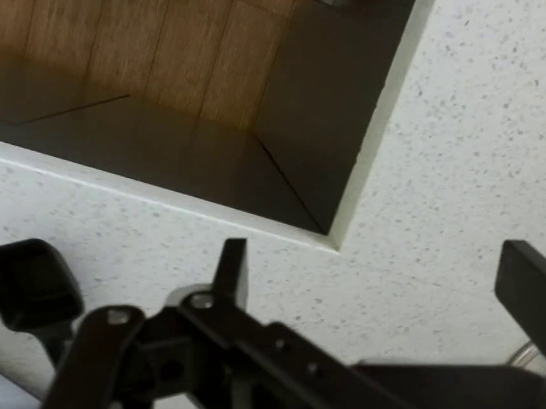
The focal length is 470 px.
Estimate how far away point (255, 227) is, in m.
0.299
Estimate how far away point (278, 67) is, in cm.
105.7
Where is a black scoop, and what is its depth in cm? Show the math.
Location: (29, 285)
Edges: (1, 318), (77, 282)
Apparent span = sqrt((77 - 1)**2 + (318 - 282)**2) = 84 px
Actual span ~ 4.7 cm
Distance from the camera = focal length * actual span / apparent span = 470 * 4.7 / 84 = 26.3 cm
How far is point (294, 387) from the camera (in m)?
0.081
